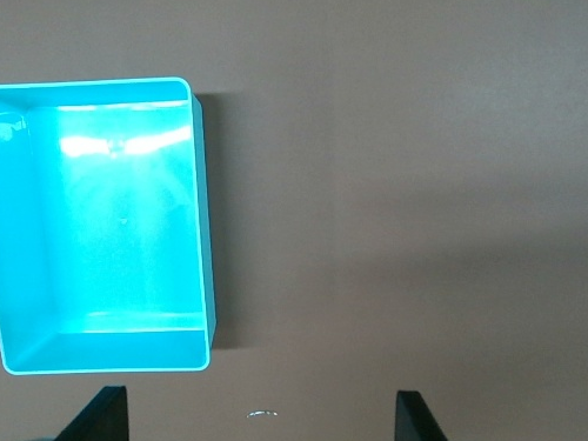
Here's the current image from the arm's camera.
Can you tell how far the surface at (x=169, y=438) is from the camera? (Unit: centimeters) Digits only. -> 63
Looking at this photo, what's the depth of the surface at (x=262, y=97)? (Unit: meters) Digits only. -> 0.57
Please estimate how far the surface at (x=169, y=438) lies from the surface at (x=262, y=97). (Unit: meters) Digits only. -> 0.49
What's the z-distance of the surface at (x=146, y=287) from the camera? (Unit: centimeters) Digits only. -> 60
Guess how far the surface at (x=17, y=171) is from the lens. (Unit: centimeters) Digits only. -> 55
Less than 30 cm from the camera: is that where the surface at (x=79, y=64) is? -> no
